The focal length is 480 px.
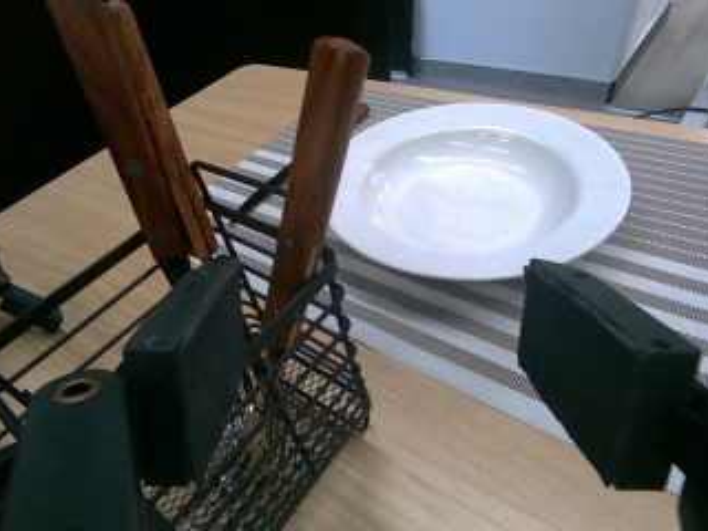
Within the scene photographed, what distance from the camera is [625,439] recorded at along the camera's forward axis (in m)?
0.07

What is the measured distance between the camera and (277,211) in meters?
0.41

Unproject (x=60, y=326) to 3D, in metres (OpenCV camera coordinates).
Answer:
(-0.215, 0.045, 0.344)

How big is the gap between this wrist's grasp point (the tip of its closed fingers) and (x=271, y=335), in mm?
47

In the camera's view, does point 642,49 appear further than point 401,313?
Yes

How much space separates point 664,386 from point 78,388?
83 millimetres

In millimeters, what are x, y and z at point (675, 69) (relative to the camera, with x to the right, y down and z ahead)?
(1179, -719, 1785)

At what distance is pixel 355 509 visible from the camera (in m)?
0.23

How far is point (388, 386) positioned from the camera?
0.897ft

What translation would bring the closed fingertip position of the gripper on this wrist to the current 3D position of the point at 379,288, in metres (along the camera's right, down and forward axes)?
(0.011, 0.009, 0.212)

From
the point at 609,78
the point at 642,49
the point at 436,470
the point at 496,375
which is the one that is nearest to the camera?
the point at 436,470

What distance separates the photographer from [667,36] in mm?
1981

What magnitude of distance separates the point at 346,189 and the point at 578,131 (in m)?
0.18

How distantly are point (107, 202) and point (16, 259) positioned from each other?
0.09 m

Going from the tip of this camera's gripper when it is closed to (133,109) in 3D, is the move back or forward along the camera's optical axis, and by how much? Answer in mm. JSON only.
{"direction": "forward", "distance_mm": 52}

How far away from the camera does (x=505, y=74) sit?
183.9 cm

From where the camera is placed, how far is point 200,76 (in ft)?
4.69

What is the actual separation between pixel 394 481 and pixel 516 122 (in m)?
0.29

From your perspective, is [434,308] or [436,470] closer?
[436,470]

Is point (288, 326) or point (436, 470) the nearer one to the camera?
point (288, 326)

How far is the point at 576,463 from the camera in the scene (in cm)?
23.0

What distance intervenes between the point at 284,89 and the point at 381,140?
0.800 feet

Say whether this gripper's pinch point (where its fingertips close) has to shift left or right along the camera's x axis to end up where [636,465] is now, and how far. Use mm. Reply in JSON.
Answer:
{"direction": "right", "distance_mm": 37}

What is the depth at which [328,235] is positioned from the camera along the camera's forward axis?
37.2cm

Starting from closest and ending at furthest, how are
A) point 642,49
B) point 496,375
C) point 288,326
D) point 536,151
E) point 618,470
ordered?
point 618,470
point 288,326
point 496,375
point 536,151
point 642,49

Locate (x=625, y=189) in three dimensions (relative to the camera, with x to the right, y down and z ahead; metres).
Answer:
(0.174, -0.049, 0.313)

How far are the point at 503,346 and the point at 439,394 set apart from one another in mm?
49
